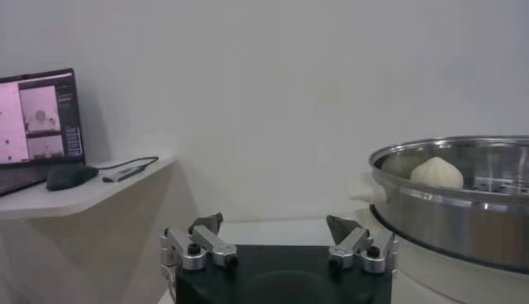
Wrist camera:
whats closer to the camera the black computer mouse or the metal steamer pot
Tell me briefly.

That's the metal steamer pot.

